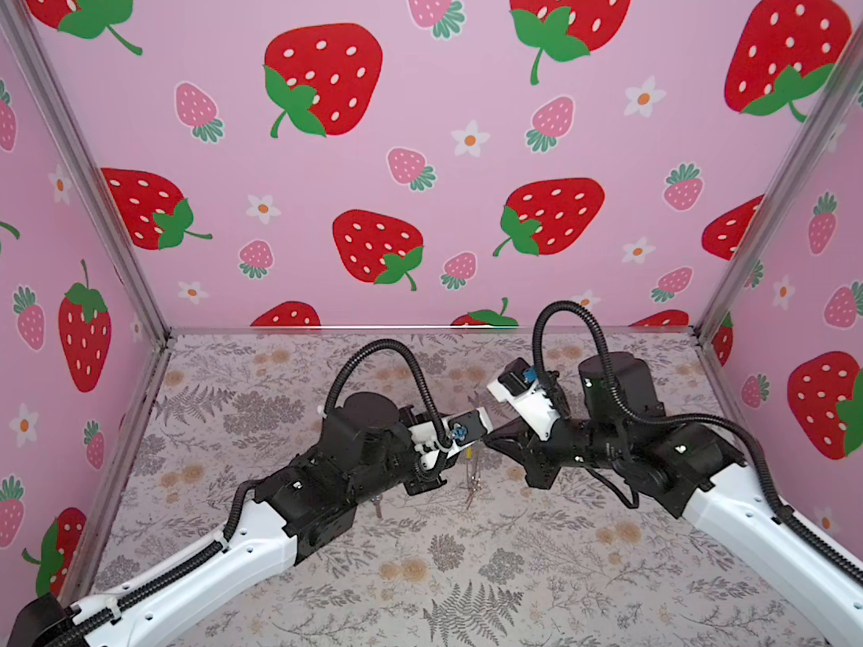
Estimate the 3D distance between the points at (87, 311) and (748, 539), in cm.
102.6
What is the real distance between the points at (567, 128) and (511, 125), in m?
0.094
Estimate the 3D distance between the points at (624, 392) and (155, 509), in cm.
79.1
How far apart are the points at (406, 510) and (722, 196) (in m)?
0.800
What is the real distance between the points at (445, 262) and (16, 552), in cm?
87.0
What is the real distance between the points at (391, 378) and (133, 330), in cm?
54.7
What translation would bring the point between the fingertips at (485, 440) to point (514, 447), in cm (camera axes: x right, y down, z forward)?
3.4, 0.7, -2.0
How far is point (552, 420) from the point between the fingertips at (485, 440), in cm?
11.0
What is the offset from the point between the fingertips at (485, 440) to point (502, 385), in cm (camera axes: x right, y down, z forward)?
0.6, -7.1, -9.6
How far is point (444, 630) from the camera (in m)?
0.852
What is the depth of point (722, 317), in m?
1.229
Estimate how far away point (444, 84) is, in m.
0.890
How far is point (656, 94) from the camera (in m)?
0.905
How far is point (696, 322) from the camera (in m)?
1.268
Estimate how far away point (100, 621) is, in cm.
42.7
